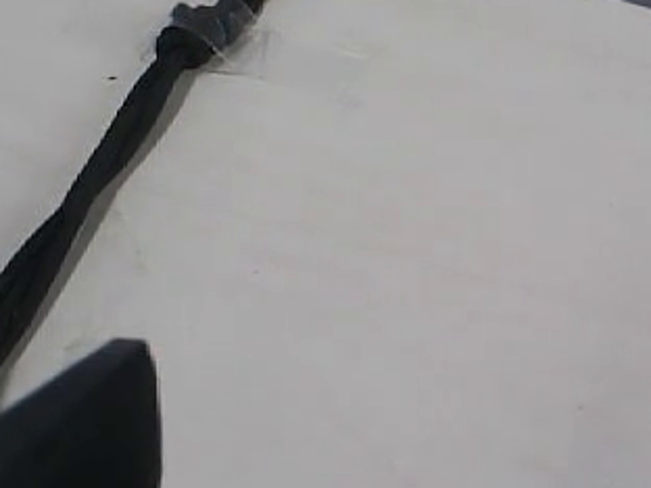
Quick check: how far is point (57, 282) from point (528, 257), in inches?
around 7.4 inches

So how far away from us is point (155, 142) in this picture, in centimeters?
around 45.8 centimeters

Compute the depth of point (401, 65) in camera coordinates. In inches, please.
around 19.1 inches

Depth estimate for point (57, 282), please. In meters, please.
around 0.418 meters

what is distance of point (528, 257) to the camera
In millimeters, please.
around 424 millimeters

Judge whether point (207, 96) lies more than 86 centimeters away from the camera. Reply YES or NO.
NO

